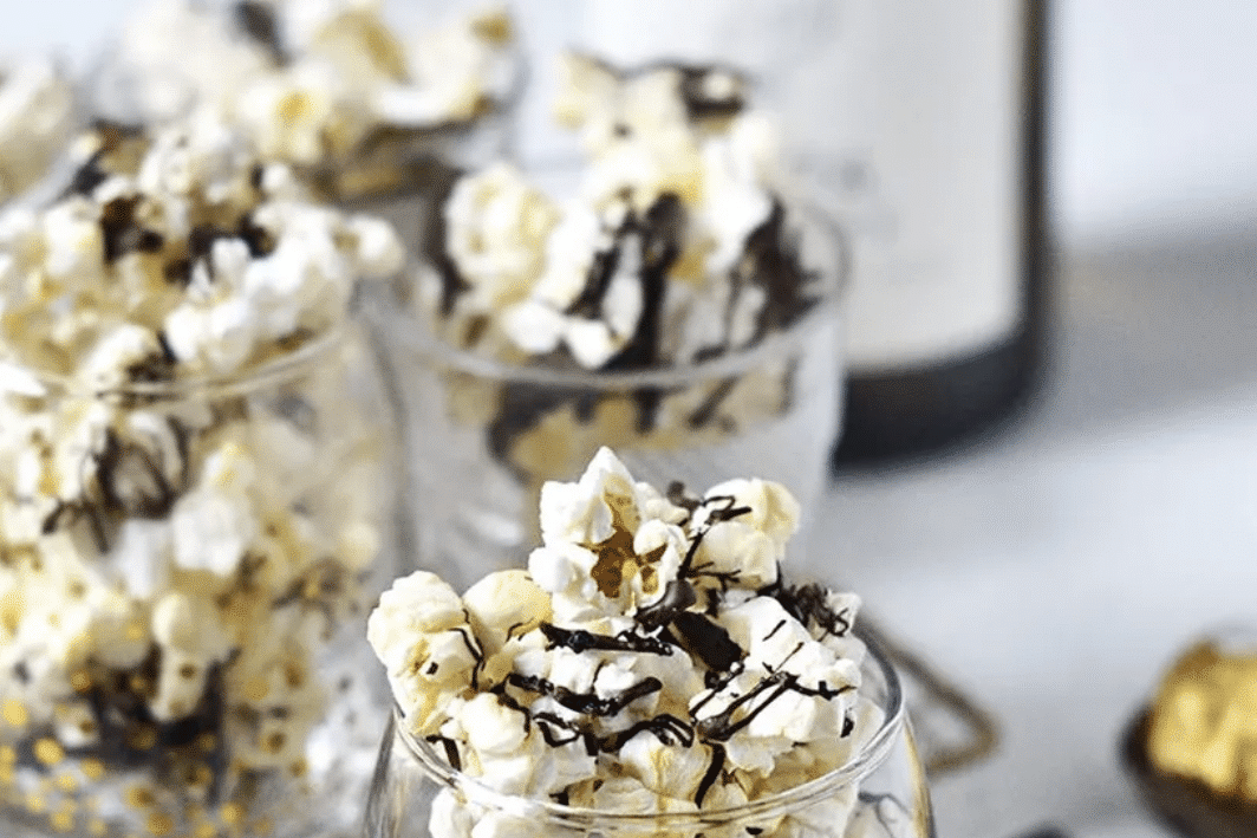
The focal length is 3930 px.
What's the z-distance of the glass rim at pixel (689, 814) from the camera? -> ~521 mm
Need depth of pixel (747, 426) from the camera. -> ~668 mm
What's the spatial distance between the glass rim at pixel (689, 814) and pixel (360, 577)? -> ~136 mm
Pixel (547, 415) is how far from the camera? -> ~667 mm
